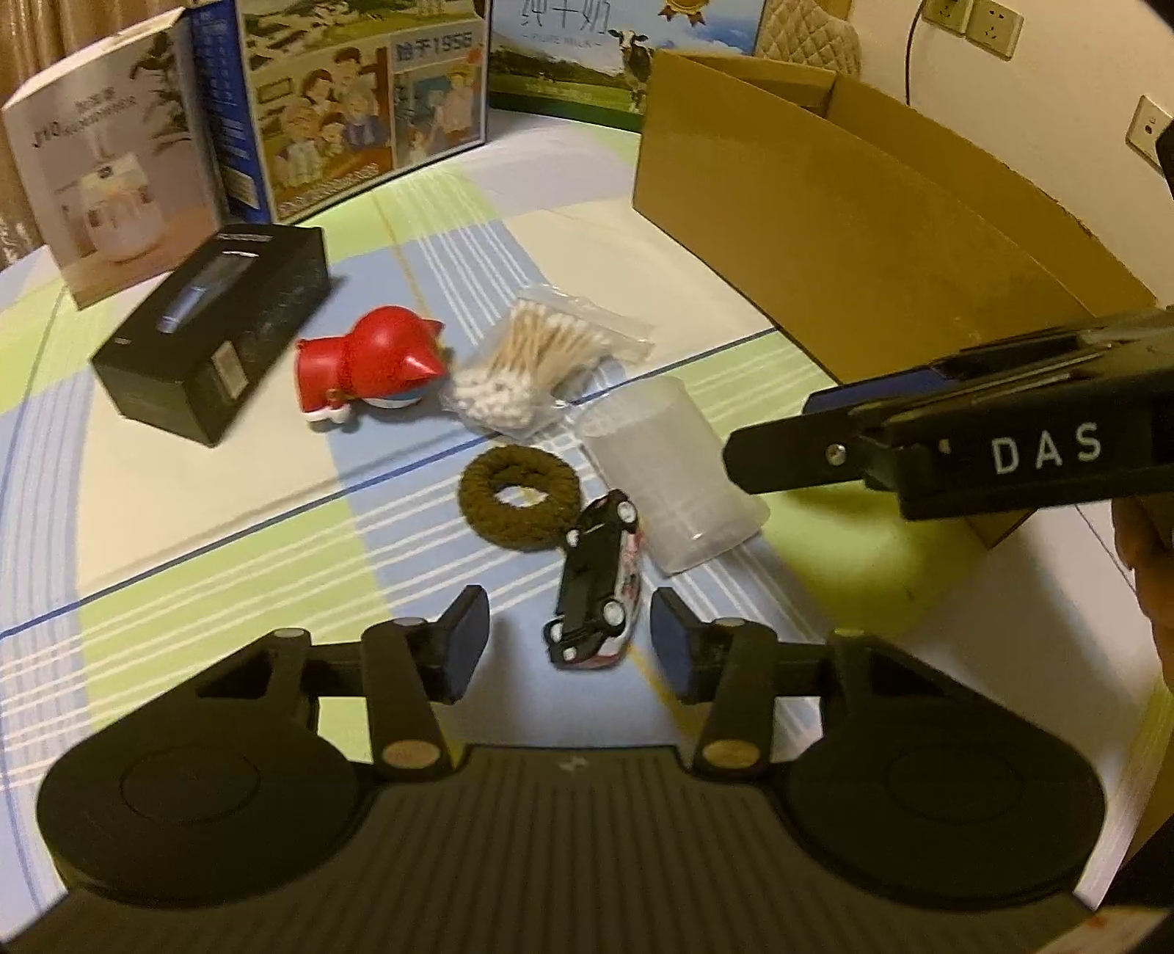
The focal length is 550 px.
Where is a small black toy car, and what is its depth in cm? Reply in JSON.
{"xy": [588, 630], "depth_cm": 17.0}
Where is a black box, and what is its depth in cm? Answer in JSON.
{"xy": [189, 356], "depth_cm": 19.9}
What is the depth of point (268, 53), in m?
0.233
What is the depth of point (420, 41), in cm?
31.3
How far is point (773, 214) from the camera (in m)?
0.273
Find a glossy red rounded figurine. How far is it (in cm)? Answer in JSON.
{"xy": [389, 356], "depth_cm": 21.8}
